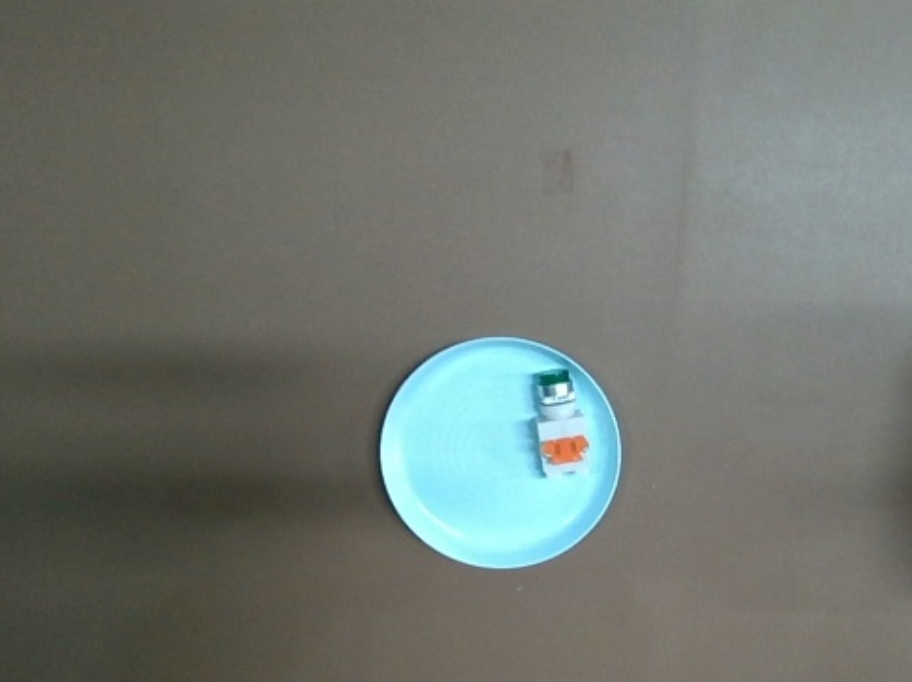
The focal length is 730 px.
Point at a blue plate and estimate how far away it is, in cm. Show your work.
Location: (454, 461)
Opposite edges: (379, 453), (621, 453)
Apparent size = 621 - 379 = 242 px
Physical size ~ 18.6 cm
Distance = focal length * physical size / apparent size = 730 * 18.6 / 242 = 56.1 cm
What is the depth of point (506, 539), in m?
0.58
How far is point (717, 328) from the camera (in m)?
0.55
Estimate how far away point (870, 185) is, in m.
0.53
